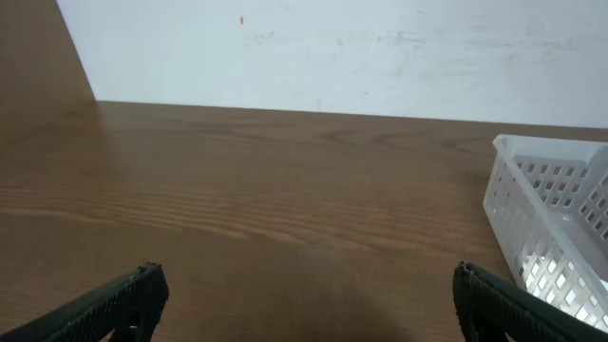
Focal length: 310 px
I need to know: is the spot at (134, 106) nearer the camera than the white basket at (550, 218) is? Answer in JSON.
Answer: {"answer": false}
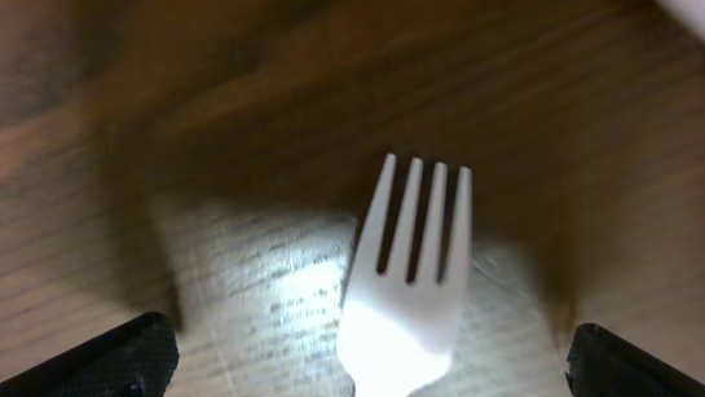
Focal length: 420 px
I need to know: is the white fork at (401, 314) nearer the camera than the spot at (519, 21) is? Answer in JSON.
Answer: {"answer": false}
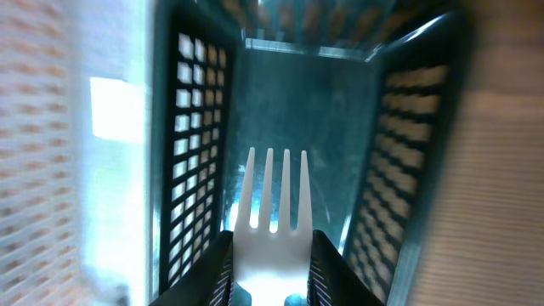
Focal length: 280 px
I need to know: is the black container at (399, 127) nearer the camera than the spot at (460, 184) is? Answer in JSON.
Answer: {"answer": true}
